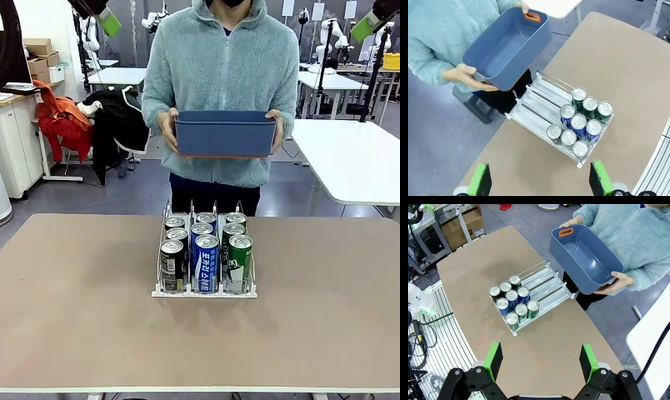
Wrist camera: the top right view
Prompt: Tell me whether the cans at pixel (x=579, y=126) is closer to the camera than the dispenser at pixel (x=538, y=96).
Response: Yes

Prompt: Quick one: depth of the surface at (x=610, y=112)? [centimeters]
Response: The camera is 57.5 cm from the surface at (x=610, y=112).

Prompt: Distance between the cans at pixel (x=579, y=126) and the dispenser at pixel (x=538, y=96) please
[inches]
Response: It comes to 11.1 in.

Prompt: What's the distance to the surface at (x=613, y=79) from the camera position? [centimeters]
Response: Close to 77.0 cm.

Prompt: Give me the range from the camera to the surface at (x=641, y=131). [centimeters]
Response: It's 65.4 cm away.

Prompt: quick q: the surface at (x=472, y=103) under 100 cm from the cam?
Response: No

